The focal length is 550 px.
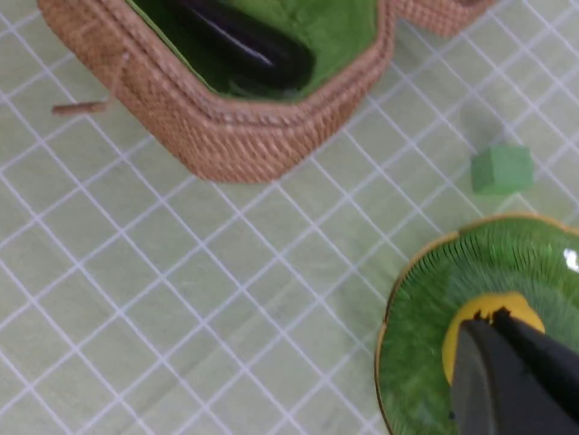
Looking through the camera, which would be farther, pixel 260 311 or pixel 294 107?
pixel 260 311

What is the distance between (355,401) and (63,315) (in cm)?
22.9

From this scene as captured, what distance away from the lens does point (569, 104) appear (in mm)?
528

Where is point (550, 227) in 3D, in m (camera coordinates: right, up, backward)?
(0.207, -0.008, -0.441)

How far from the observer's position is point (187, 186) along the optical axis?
0.440 metres

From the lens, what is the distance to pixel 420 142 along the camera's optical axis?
48.9cm

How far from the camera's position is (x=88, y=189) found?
1.395ft

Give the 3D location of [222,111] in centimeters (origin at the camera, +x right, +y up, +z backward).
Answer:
(-4.0, 6.3, -32.8)

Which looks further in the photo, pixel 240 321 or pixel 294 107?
pixel 240 321

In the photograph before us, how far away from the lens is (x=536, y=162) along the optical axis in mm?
505

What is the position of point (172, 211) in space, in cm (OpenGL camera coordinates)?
(-9.3, 0.5, -43.2)

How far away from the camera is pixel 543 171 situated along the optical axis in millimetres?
503

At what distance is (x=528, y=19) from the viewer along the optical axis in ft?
1.796

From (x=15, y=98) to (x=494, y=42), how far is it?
0.431 m

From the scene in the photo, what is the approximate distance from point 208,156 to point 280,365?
0.550ft

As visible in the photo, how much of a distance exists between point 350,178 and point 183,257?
0.155 metres

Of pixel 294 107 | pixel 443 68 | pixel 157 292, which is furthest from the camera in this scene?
pixel 443 68

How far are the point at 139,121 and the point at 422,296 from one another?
0.873 feet

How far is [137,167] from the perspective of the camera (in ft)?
1.433

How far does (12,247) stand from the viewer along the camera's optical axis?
0.404 meters

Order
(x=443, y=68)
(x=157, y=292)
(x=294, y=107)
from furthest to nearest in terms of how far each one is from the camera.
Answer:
(x=443, y=68)
(x=157, y=292)
(x=294, y=107)

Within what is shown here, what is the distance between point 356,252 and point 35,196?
0.256 m
